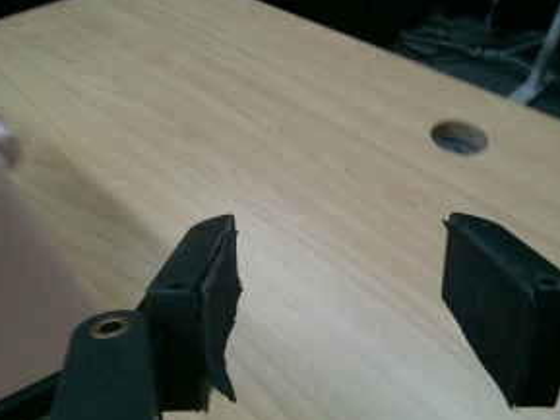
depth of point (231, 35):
0.502m
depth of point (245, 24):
0.522m
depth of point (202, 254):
0.083m
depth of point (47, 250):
0.193m
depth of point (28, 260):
0.180m
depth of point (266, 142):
0.364m
